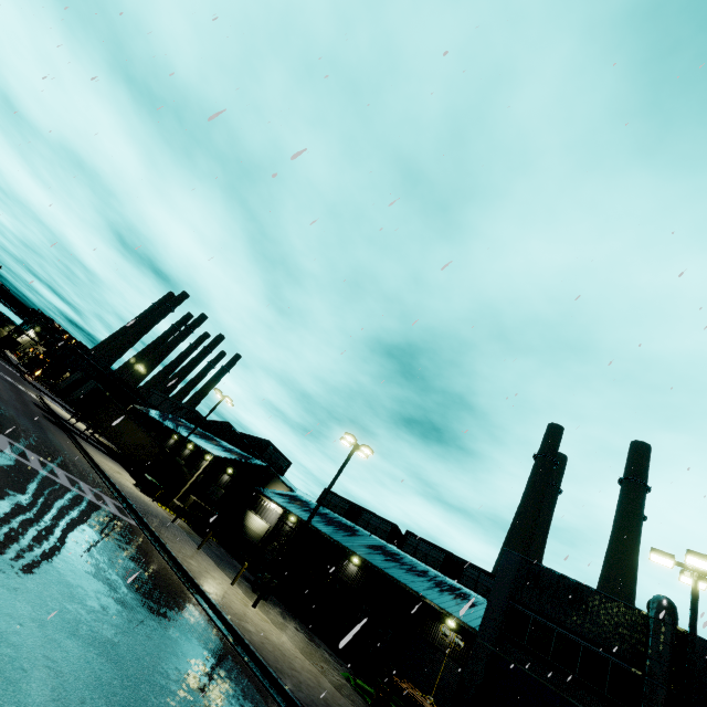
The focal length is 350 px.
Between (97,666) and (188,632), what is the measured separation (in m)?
4.80

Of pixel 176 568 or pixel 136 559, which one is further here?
pixel 176 568

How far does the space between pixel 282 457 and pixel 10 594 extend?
37454 mm

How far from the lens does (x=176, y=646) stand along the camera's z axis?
898 cm

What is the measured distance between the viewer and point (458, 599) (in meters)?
24.7

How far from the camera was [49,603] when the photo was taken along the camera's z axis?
22.8ft

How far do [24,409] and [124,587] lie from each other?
83.3ft

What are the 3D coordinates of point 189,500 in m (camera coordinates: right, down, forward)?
(-14.41, 12.96, 31.06)

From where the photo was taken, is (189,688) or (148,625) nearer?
(189,688)

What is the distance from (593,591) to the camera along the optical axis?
18656 millimetres

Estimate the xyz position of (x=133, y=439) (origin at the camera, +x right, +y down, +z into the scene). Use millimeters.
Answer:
(-21918, 8514, 35156)

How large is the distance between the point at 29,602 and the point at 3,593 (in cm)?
48

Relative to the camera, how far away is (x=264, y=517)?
125 feet

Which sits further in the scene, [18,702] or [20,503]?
[20,503]

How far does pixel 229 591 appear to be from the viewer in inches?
677

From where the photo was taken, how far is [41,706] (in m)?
4.77

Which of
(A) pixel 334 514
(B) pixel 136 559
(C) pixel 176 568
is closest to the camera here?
(B) pixel 136 559

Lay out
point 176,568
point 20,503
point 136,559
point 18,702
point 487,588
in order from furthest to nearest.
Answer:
point 487,588, point 176,568, point 136,559, point 20,503, point 18,702

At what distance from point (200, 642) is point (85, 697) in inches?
226

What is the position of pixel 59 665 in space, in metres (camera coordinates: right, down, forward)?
(-4.71, 4.99, 5.66)

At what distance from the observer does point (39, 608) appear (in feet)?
21.7

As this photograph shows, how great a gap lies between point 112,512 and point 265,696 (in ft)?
38.1

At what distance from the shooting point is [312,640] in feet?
70.6
